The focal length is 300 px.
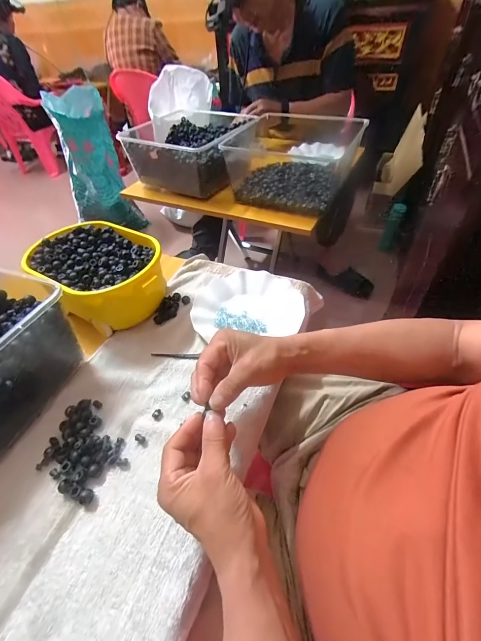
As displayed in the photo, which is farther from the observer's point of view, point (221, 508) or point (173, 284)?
point (173, 284)

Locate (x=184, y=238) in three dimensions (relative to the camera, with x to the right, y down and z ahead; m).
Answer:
(-0.304, -0.446, 1.637)

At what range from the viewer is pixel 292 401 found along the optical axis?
47.0 centimetres

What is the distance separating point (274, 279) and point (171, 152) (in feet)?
1.563

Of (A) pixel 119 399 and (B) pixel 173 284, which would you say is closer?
(A) pixel 119 399

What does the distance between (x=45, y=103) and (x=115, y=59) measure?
600 mm

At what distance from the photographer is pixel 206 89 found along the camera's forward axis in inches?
53.01

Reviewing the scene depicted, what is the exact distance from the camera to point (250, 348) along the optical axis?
333 millimetres

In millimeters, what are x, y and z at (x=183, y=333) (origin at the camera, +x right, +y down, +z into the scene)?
(-94, 21, 493)

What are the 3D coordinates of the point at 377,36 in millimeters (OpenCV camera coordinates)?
(574, -1191, 1261)

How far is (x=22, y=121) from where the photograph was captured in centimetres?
209.8

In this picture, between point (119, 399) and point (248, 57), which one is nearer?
point (119, 399)

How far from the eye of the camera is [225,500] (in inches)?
9.83

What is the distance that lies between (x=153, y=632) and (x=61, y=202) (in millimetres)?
2293

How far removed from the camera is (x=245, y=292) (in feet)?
1.805

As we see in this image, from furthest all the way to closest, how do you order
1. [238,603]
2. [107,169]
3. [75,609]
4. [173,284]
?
1. [107,169]
2. [173,284]
3. [75,609]
4. [238,603]

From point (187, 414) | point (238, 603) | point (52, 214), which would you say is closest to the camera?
point (238, 603)

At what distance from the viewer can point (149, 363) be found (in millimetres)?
458

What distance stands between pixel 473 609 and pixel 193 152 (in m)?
0.844

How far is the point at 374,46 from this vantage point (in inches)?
51.50

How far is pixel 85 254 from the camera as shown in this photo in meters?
0.500

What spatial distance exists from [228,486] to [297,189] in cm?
75.1

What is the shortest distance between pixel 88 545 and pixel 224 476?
0.179 m
